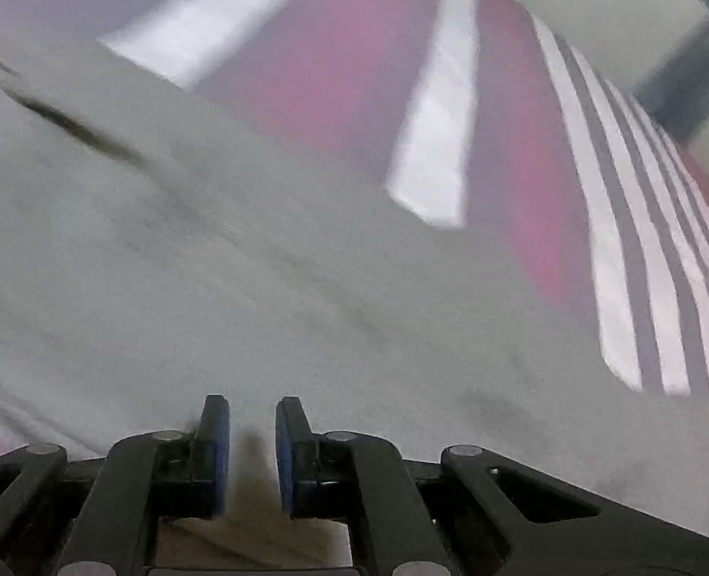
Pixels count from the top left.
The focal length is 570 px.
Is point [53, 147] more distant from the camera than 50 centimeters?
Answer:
No.
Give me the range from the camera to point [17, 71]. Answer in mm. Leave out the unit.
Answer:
230
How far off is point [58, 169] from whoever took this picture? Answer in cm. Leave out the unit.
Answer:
20.9
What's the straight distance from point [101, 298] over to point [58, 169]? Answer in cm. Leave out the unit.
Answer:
6.7
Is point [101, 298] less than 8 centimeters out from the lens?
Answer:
No.
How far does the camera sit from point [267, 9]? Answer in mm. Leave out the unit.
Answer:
422
